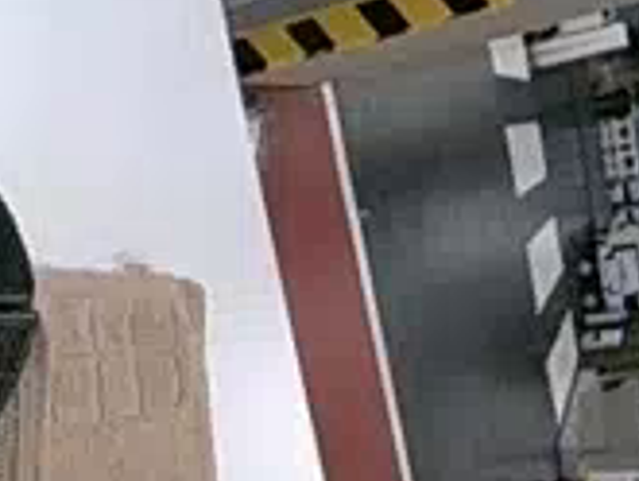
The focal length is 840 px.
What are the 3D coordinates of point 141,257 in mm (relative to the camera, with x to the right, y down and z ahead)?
(-90, 9, 426)

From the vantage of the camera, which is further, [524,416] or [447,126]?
[524,416]

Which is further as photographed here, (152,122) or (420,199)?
(420,199)

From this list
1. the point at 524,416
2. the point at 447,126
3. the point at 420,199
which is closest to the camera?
the point at 420,199

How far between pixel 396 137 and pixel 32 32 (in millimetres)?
3587

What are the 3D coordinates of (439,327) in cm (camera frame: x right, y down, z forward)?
(57.4, 42.1, 400.9)

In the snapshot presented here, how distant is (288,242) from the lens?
8.512 ft

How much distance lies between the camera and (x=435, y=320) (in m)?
3.988

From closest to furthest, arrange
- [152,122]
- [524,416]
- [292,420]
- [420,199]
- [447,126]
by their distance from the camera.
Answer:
1. [152,122]
2. [292,420]
3. [420,199]
4. [447,126]
5. [524,416]

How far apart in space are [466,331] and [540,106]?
473.0 centimetres

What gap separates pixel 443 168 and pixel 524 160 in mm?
2853

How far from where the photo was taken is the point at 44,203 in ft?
1.214

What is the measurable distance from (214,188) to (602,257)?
31.105ft

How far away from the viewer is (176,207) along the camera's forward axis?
464 mm

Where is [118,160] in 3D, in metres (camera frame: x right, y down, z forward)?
(-0.101, -0.039, 0.424)

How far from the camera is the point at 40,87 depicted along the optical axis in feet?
1.257

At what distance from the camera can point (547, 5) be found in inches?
85.49

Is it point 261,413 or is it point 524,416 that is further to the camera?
point 524,416

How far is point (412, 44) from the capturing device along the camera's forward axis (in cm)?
232.5

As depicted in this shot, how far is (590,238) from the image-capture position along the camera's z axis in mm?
10981

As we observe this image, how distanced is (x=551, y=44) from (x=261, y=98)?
692.7 cm

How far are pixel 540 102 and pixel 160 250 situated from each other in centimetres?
864.5

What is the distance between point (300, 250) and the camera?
2670 mm
